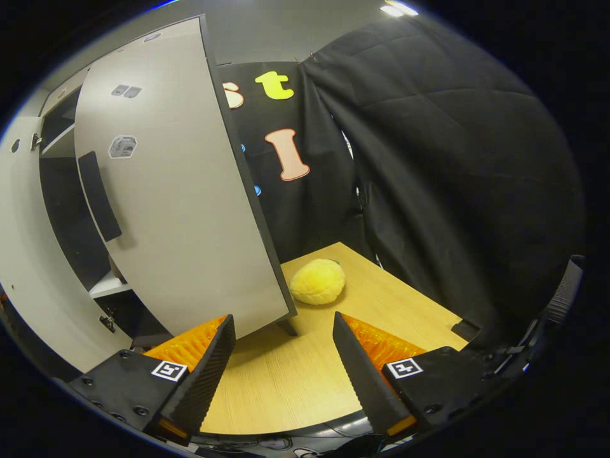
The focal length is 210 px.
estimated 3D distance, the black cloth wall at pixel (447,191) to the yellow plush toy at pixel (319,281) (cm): 57.6
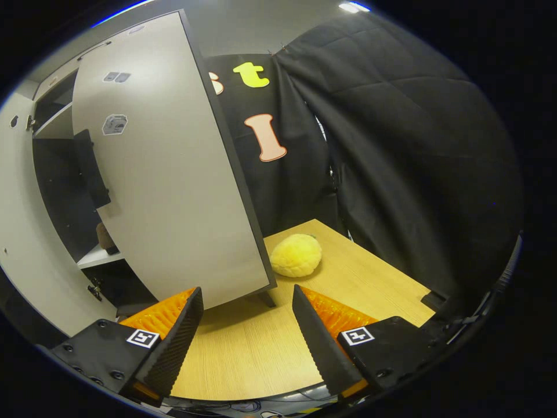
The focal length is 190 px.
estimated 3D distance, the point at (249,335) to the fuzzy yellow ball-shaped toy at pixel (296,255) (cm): 30.6
